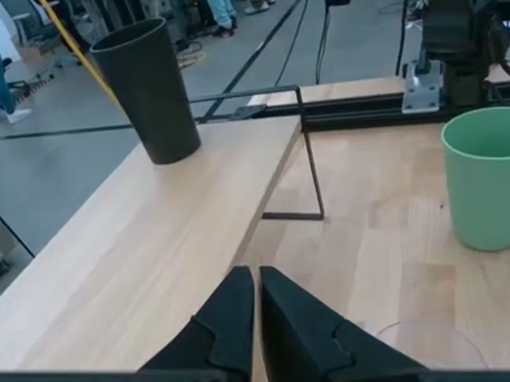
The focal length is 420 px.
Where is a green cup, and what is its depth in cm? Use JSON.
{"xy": [500, 139], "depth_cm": 39.2}
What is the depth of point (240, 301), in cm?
8.3
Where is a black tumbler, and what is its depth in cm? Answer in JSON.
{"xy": [133, 55], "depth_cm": 37.3}
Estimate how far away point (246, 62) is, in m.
3.523
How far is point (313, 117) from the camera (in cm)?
70.7
